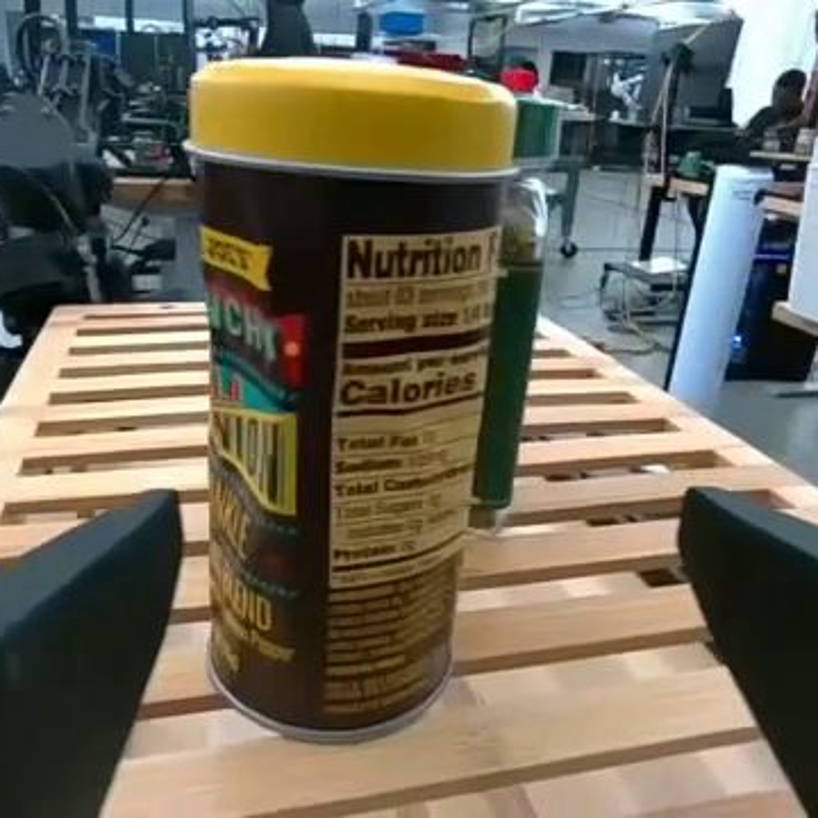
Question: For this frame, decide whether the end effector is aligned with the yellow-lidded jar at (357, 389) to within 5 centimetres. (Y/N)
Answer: Y

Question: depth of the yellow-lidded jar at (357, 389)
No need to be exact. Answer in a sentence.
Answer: The yellow-lidded jar at (357, 389) is at a depth of 10 centimetres.

